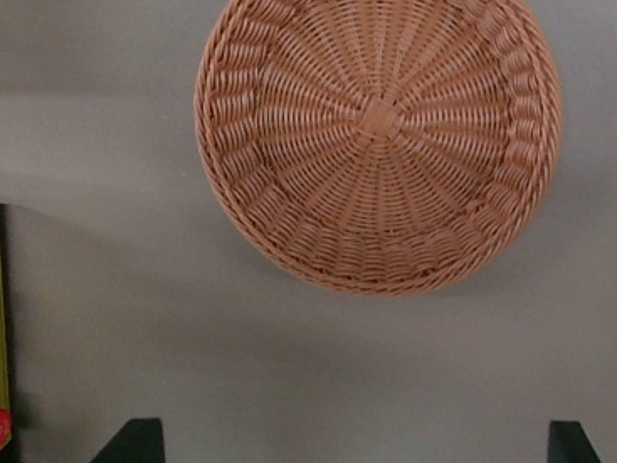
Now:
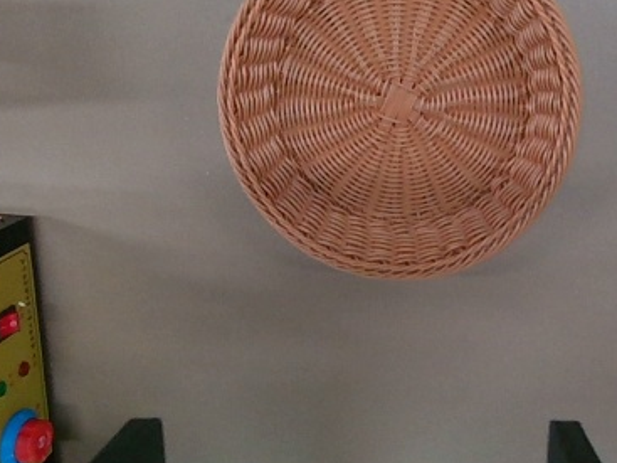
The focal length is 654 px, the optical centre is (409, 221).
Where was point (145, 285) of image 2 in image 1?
[114, 281]
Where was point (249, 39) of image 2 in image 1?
[230, 44]
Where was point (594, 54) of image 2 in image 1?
[580, 84]
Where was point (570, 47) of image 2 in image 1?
[553, 77]
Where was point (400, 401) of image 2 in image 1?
[363, 415]
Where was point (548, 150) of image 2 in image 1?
[525, 178]
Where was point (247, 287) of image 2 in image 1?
[216, 290]
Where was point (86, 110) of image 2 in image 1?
[64, 102]
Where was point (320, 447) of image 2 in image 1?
[280, 454]
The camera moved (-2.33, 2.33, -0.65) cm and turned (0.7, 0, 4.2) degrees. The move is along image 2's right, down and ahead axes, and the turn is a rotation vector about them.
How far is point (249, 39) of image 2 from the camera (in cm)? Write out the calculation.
Match in image 1: (230, 44)
Lens distortion: small
Without the rotation = (230, 44) rotated by (-0.7, 0, -4.2) degrees = (218, 66)
Disparity in x = 218 - 249 = -31 px
Pixels from centre = 218 - 409 = -191 px
Depth = (focal length * move right - pixels from centre * move ahead) / disparity = (654 * (-2.33) - (-191) * (-0.65)) / (-31) = (-1523.82 - 124.15) / (-31) = -1647.97 / (-31) = 53.2 cm
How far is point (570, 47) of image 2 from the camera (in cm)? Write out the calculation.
Match in image 1: (553, 77)
Lens distortion: small
Without the rotation = (553, 77) rotated by (-0.7, 0, -4.2) degrees = (542, 75)
Disparity in x = 542 - 570 = -28 px
Pixels from centre = 542 - 409 = 133 px
Depth = (focal length * move right - pixels from centre * move ahead) / disparity = (654 * (-2.33) - 133 * (-0.65)) / (-28) = (-1523.82 - (-86.45)) / (-28) = -1437.37 / (-28) = 51.3 cm
